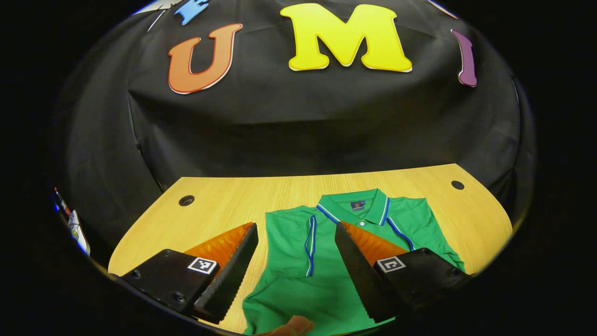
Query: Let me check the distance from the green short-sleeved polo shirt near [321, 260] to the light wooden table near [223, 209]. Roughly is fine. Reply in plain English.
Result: Straight line: 0.29 m.
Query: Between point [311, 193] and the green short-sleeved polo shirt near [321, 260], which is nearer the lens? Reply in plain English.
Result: Pretty sure it's the green short-sleeved polo shirt near [321, 260].
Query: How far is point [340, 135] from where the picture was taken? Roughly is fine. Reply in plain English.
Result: Somewhere near 0.39 m.
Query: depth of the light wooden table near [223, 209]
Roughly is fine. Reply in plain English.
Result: About 0.36 m.
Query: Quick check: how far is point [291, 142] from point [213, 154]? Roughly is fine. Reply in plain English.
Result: My estimate is 0.26 m.
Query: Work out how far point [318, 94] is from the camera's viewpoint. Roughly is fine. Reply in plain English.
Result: About 0.32 m.
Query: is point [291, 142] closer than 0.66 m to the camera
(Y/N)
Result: Y
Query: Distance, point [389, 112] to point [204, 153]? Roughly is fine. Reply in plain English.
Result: roughly 0.59 m
